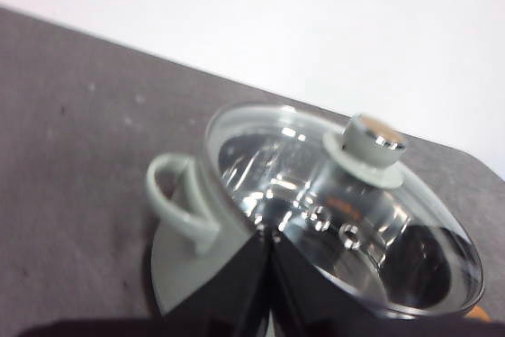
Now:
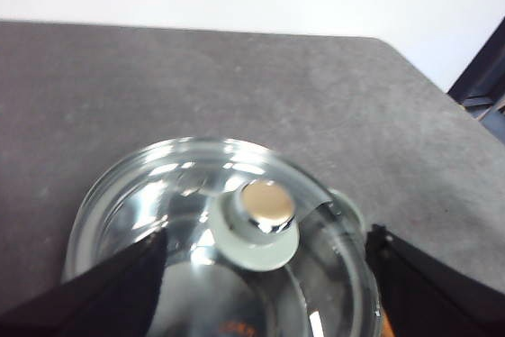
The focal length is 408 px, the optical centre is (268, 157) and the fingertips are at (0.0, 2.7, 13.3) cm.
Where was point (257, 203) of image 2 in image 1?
[372, 124]
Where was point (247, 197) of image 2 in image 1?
[365, 120]
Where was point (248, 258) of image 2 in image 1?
[358, 170]
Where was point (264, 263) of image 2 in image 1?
[370, 177]
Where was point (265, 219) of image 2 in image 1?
[379, 135]
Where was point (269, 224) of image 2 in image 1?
[382, 139]
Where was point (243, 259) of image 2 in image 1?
[353, 168]
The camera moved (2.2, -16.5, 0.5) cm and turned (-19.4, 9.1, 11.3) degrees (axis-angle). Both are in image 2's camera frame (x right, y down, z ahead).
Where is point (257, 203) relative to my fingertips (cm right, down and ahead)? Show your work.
Same point in image 1: (372, 124)
Lens distortion: small
Without the rotation = (372, 124) rotated by (19.4, -9.1, -11.3) degrees = (288, -37)
Parallax in y = -37 − 203 = -240 px
Pixels from centre = -37 − 157 = -194 px
Depth = (focal length × move down − pixels from centre × move ahead) ÷ parallax = (408 × (-16.5) − (-194) × 0.5) ÷ (-240) = (-6732 − (-97)) ÷ (-240) = -6635 ÷ (-240) = 27.6 cm
Right of the camera = (x − centre x) × depth ÷ focal length = (257 − 268) × 27.6 ÷ 408 = -0.7 cm
Down from the camera = (y − centre y) × depth ÷ focal length = (203 − 157) × 27.6 ÷ 408 = 3.1 cm
From the fingertips = (right, down, depth) − fingertips = (-0.7, 3.1, 27.6) − (0.0, 2.7, 13.3) = (-0.7, 0.4, 14.3) cm
Would the fingertips close on that exact spot? no
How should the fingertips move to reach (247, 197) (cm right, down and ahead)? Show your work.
Same point in image 1: (365, 120)
Lens distortion: small
Without the rotation = (365, 120) rotated by (19.4, -9.1, -11.3) degrees = (280, -40)
Parallax in y = -40 − 197 = -237 px
Pixels from centre = -40 − 157 = -197 px
Depth = (focal length × move down − pixels from centre × move ahead) ÷ parallax = (408 × (-16.5) − (-197) × 0.5) ÷ (-237) = (-6732 − (-98.5)) ÷ (-237) = -6633.5 ÷ (-237) = 28.0 cm
Right of the camera = (x − centre x) × depth ÷ focal length = (247 − 268) × 28.0 ÷ 408 = -1.4 cm
Down from the camera = (y − centre y) × depth ÷ focal length = (197 − 157) × 28.0 ÷ 408 = 2.7 cm
From the fingertips = (right, down, depth) − fingertips = (-1.4, 2.7, 28.0) − (0.0, 2.7, 13.3) = (-1.4, 0.0, 14.7) cm
Would the fingertips close on that exact spot? no
